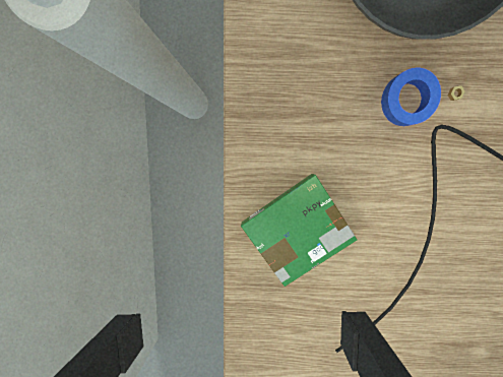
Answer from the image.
is it lined up with the box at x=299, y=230 within 3 cm or not
no
Give the fingertip-relative position of the nut, gripper frame.
right 21.9 cm, then up 16.5 cm, then forward 20.7 cm
Before approaching the roll of tape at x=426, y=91, how far must I move horizontally and vertically to be lined up?
right 18.0 cm, then up 16.1 cm
What's the remaining forward stroke to the roll of tape?
19.8 cm
tcp to the box along the approach axis, how far
18.7 cm
